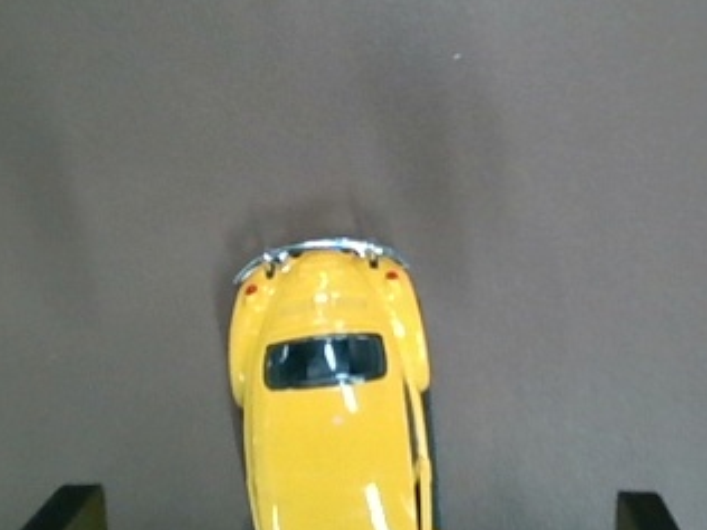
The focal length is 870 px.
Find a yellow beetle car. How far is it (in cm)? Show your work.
Pixel: (327, 361)
Endpoints: (246, 471), (431, 452)
Span in the image = sqrt((431 - 246)^2 + (471 - 452)^2) = 186 px
Actual span ≈ 4.2 cm
Distance from the camera = focal length * actual span / span in the image = 870 * 4.2 / 186 = 19.6 cm
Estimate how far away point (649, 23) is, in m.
0.215
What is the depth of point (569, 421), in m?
0.223
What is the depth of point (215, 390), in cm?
21.5
